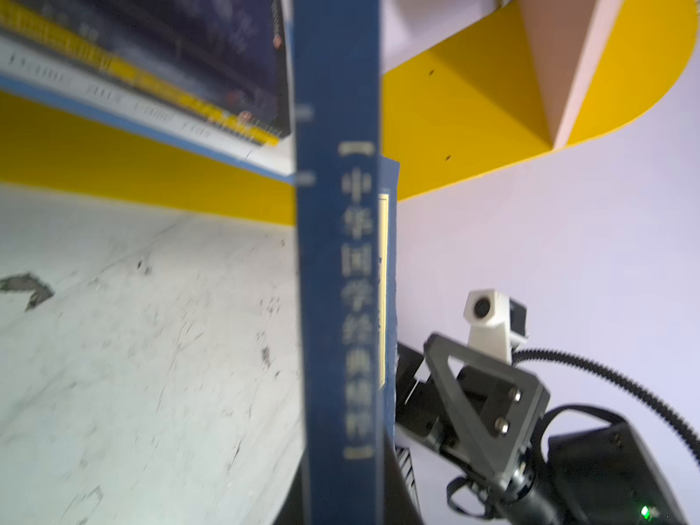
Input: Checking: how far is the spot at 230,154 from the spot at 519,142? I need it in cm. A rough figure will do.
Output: About 36 cm, straight-line.
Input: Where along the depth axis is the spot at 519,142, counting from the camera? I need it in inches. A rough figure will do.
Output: About 15 in.
